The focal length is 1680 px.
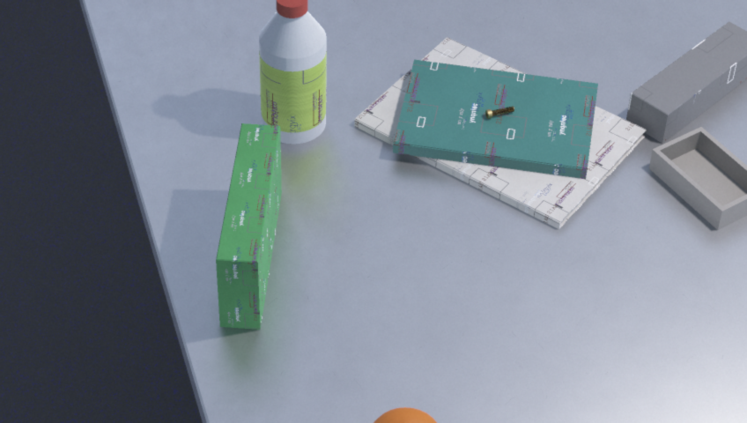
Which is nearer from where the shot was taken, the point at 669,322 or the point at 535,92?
the point at 669,322

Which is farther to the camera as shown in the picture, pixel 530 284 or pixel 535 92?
pixel 535 92

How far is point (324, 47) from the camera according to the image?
1607 millimetres

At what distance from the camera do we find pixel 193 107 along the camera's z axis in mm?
1699

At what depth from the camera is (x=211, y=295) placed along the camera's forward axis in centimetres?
151.7

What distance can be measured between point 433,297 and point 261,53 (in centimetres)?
29.4

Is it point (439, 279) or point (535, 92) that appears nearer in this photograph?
point (439, 279)

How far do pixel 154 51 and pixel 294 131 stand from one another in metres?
0.21

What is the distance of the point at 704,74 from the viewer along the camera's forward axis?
1694mm

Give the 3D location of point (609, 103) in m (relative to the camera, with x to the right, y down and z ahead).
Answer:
(0.241, -0.110, 1.718)

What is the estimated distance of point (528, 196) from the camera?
1.60 m

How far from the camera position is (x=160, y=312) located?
252.9 centimetres

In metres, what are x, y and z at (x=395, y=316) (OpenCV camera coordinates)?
(0.019, 0.094, 1.503)

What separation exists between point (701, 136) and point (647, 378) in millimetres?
306

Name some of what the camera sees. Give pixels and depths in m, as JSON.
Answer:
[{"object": "book", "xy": [503, 139], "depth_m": 1.641}, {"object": "bolt", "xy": [499, 112], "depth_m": 1.660}]

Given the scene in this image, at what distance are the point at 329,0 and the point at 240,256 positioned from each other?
48.5 cm

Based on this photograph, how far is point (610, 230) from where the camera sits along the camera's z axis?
1588mm

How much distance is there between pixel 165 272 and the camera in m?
1.53
